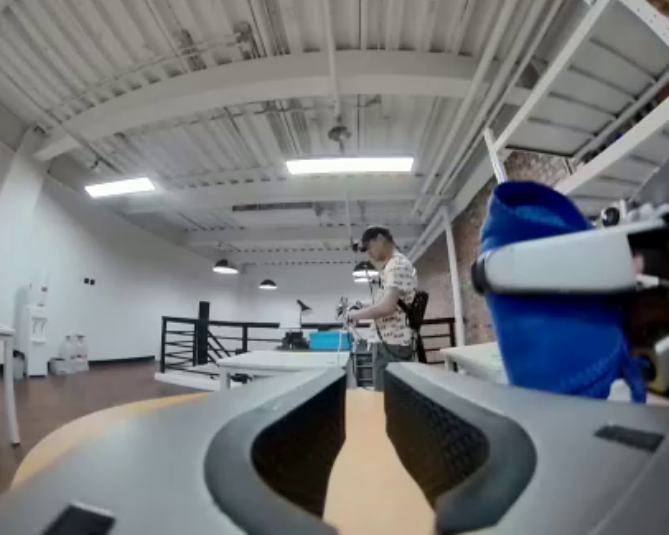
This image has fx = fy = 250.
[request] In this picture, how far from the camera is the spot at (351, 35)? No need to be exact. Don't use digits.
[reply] One hundred thirty-four centimetres
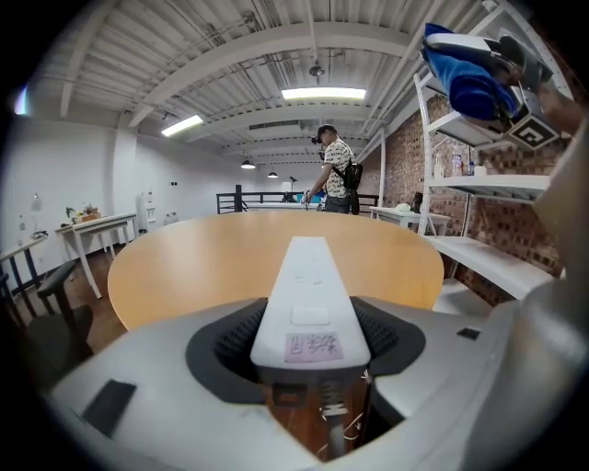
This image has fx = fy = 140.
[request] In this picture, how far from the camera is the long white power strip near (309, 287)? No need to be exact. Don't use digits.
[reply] Ten centimetres
